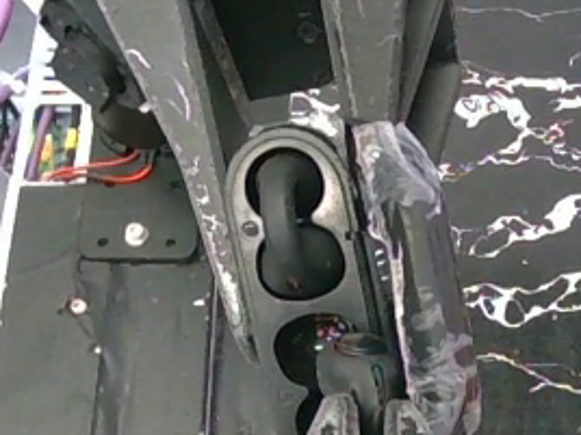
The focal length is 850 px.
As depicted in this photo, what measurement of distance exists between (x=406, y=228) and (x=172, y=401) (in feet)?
1.16

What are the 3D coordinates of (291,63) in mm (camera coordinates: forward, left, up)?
(216, -1, 38)

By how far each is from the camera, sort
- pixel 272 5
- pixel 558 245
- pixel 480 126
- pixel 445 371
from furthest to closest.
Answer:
pixel 480 126, pixel 558 245, pixel 272 5, pixel 445 371

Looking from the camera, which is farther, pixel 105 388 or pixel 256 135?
pixel 105 388

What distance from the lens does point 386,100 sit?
6.39 inches

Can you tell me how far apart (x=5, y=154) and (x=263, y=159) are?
0.43 m

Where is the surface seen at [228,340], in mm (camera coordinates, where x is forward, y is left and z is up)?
(502, 36, -73)

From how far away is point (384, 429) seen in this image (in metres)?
0.13

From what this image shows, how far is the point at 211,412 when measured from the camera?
479mm

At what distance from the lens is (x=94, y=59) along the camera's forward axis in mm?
440

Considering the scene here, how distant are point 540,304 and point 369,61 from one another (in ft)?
1.23

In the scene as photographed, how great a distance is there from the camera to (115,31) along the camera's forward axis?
6.67 inches

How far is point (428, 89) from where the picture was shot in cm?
20.5

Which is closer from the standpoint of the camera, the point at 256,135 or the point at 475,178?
the point at 256,135

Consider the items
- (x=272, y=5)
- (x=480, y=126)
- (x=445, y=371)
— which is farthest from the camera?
(x=480, y=126)

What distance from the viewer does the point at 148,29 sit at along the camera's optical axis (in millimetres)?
168

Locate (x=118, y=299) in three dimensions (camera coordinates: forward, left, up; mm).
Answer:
(509, 100, -49)

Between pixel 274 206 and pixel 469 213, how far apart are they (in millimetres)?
391

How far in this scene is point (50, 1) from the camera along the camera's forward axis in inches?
17.15

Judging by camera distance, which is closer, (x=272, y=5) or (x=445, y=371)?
(x=445, y=371)

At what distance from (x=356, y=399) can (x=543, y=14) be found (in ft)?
1.73

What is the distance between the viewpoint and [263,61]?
215mm

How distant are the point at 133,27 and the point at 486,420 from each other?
14.37 inches
